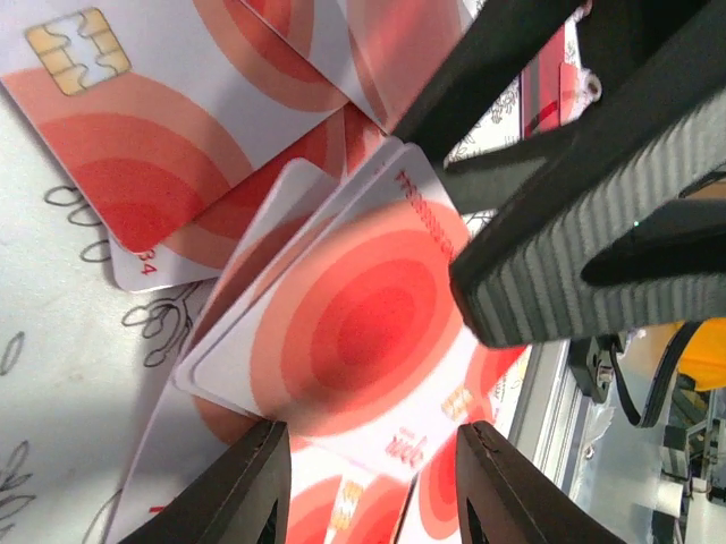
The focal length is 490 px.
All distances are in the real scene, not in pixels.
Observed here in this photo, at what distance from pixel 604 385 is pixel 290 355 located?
0.906 feet

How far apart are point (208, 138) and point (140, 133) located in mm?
12

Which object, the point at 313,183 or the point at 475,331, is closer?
the point at 475,331

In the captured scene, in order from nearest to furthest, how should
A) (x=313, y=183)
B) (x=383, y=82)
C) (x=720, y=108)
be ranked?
(x=720, y=108), (x=313, y=183), (x=383, y=82)

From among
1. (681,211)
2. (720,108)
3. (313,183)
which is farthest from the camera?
(681,211)

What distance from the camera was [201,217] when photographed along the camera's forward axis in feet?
0.27

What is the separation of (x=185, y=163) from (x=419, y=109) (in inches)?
1.61

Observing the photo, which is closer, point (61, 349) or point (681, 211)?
point (61, 349)

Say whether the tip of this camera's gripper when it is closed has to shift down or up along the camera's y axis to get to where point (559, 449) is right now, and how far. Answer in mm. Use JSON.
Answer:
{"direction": "down", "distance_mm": 64}

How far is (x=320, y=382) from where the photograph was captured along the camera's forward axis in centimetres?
9.4

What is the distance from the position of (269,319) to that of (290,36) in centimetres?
5.5

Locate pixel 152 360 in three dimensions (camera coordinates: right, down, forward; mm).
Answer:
(-34, 14, 80)

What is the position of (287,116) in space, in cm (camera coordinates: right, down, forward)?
(-1.5, -3.0, 9.5)

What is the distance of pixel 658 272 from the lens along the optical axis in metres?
0.07

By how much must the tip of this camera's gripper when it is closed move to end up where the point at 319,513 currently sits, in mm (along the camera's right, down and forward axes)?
(-12, 20, 15)

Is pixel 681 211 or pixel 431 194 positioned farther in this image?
pixel 681 211

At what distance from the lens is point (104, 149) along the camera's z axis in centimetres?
7.0

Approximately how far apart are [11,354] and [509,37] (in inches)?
3.56

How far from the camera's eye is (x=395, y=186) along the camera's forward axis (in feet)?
0.28

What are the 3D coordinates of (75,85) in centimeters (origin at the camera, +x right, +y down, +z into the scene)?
(-3.9, -2.5, 6.6)

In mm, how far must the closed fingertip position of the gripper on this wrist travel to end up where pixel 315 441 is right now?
13

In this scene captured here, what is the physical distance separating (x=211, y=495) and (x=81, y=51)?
6.2 cm

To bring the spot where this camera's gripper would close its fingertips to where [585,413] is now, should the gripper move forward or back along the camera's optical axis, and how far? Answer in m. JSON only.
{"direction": "forward", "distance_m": 0.203}

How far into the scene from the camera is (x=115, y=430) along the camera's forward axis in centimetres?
7.6

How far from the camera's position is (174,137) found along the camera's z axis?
7.8 cm

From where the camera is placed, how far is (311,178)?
0.09 m

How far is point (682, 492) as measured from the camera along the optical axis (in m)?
0.71
